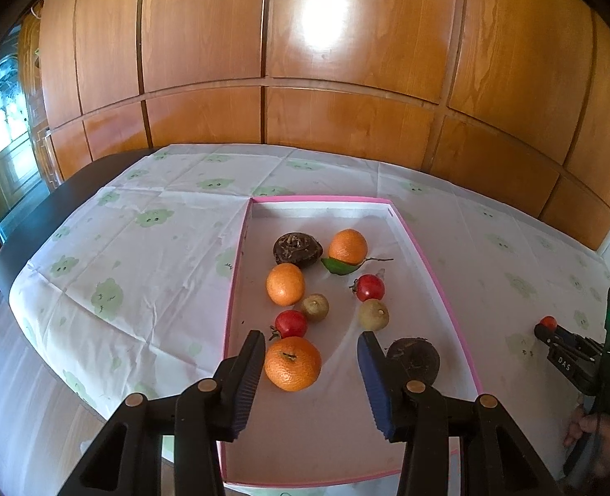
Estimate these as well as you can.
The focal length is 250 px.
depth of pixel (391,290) 0.247 metres
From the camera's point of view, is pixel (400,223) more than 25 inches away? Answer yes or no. No
